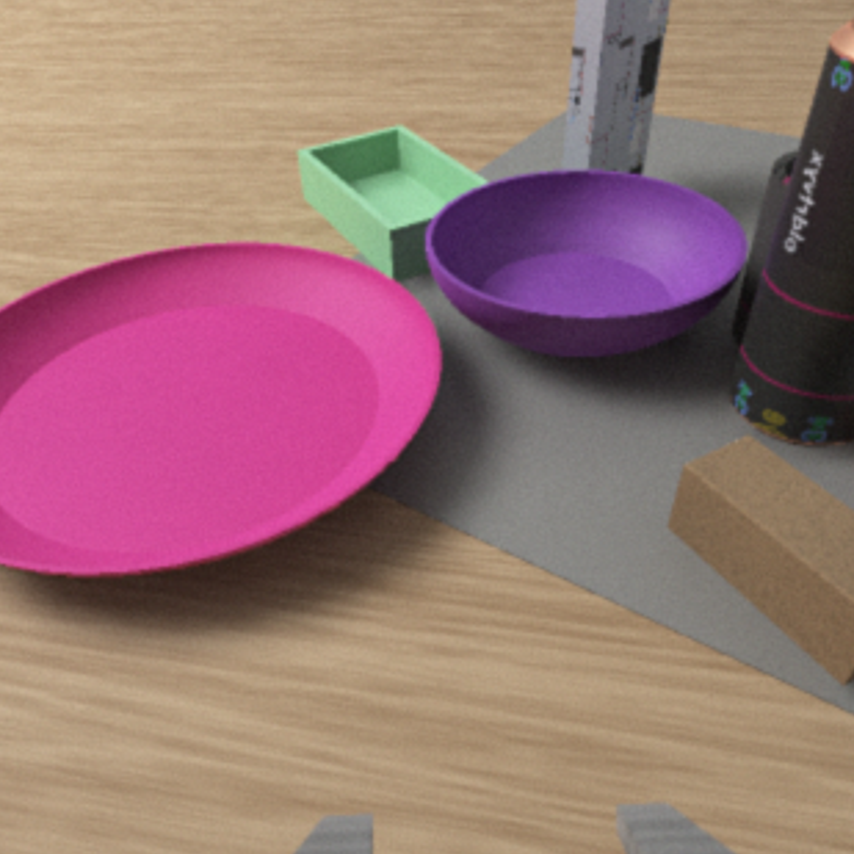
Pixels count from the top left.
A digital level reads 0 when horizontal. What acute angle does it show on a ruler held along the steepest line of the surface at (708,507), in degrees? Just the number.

89

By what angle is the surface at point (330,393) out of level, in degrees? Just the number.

0

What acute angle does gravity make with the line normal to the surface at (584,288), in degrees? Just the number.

0

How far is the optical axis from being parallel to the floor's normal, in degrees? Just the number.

50

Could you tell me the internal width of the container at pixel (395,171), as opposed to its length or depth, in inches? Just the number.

2.3

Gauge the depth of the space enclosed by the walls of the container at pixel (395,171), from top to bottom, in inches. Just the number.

1.0

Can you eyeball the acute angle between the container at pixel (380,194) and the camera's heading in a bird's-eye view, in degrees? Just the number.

27

